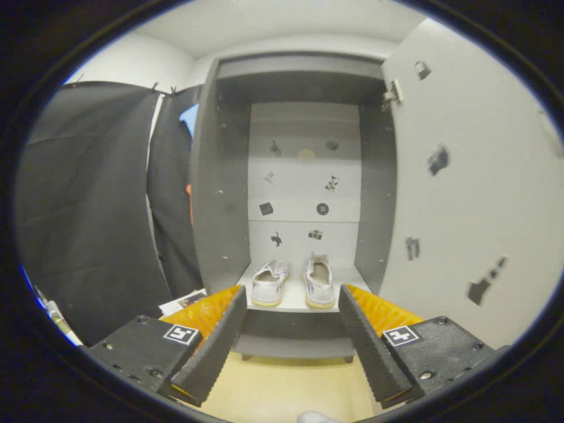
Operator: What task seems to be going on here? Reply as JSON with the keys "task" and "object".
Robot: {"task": "putting shoes into or taking them out of an open cabinet", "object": "pair of shoes"}
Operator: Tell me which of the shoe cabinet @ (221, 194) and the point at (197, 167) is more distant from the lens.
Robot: The shoe cabinet @ (221, 194)
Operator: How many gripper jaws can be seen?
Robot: Two gripper jaws can be seen.
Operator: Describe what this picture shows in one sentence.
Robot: A fisheye view from a gripper with orange and black jaws facing an open grey cabinet that has a pair of light-coloured shoes on its shelf.
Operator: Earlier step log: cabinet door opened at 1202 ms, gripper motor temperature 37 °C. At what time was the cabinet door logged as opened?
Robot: The cabinet door was logged as opened at 1202 ms.
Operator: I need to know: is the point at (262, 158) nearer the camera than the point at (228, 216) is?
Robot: No
